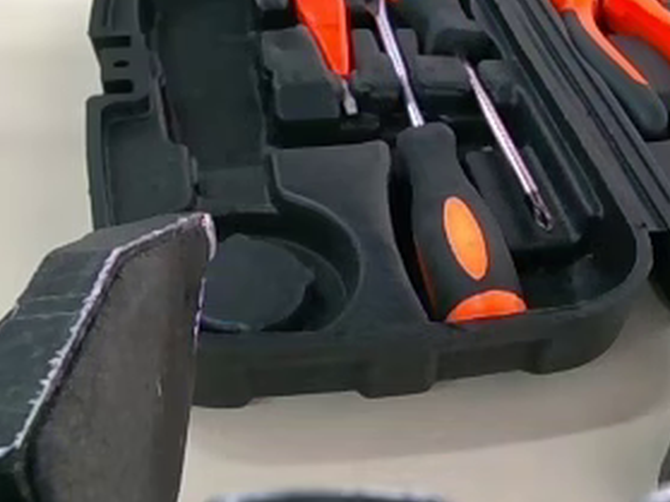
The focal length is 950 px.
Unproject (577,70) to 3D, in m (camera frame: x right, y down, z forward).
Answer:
(0.082, -0.061, 0.313)

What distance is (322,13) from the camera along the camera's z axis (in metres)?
0.35

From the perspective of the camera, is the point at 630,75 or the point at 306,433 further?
the point at 630,75

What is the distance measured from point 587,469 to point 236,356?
0.09m

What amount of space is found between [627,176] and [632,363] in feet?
0.18

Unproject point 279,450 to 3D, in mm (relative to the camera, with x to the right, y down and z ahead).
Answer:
(-12, 47, 233)

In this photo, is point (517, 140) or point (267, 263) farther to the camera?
point (517, 140)

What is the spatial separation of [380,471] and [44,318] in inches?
6.58

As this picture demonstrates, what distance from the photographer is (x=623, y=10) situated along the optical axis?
0.36 metres

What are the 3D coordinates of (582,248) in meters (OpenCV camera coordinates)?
(0.071, -0.001, 0.268)

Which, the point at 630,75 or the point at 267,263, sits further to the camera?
the point at 630,75

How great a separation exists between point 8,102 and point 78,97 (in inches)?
0.89

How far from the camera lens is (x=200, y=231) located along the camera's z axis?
0.10 metres

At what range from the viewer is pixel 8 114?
0.34 meters

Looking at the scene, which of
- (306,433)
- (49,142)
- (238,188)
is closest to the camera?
(306,433)

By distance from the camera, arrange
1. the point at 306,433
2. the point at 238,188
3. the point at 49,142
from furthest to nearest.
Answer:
the point at 49,142
the point at 238,188
the point at 306,433

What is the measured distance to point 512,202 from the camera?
11.07 inches

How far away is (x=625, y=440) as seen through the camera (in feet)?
0.77

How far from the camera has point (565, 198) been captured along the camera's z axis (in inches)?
10.96

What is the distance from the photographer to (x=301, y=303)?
242 millimetres

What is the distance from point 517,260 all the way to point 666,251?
0.04 m

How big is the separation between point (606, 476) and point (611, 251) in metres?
0.06

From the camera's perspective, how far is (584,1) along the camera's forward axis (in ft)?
1.16
